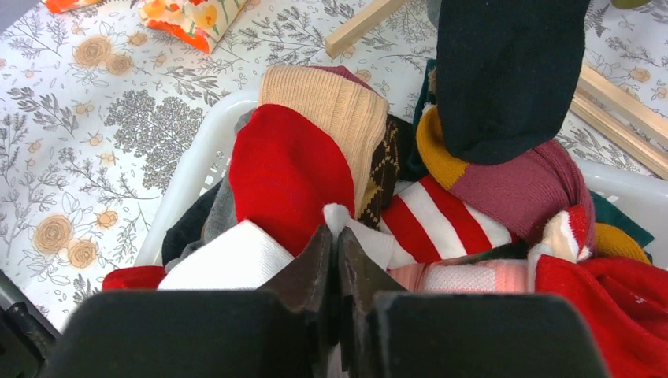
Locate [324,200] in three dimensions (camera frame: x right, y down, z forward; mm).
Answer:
(-6, 4, 161)

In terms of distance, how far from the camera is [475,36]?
149mm

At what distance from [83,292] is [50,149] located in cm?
16.6

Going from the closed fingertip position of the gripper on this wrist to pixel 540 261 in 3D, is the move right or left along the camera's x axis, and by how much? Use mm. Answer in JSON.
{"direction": "right", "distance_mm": 90}

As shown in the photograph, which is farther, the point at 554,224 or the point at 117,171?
the point at 117,171

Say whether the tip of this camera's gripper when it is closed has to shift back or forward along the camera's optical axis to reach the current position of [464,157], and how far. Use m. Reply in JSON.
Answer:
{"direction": "forward", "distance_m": 0.032}

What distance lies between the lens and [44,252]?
33.4 cm

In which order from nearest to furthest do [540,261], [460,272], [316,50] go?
[540,261]
[460,272]
[316,50]

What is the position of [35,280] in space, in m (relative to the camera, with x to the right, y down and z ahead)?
(-0.292, 0.085, 0.326)

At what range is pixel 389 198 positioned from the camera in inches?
7.97

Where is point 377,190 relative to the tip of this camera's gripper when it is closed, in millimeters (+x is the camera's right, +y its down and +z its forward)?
(24, -20, 46)

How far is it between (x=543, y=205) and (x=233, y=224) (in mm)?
171

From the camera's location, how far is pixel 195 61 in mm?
390

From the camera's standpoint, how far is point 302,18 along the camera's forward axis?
40.0 centimetres

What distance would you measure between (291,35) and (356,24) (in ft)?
0.260

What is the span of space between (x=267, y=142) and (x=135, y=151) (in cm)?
27.3

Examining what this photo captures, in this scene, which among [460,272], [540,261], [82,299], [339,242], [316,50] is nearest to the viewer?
[339,242]

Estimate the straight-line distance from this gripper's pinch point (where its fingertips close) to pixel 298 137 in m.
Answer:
0.054

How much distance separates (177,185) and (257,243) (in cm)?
12.5

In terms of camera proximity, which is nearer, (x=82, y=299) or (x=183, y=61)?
(x=82, y=299)

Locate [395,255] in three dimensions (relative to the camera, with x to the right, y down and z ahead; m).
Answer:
(0.033, 0.035, 0.192)

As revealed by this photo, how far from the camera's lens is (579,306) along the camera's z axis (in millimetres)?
144

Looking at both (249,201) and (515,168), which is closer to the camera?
(249,201)

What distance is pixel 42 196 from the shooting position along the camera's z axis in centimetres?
35.2

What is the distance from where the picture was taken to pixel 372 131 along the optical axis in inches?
7.65

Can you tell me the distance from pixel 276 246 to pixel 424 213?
3.59 inches

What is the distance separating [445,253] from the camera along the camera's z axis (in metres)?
0.186
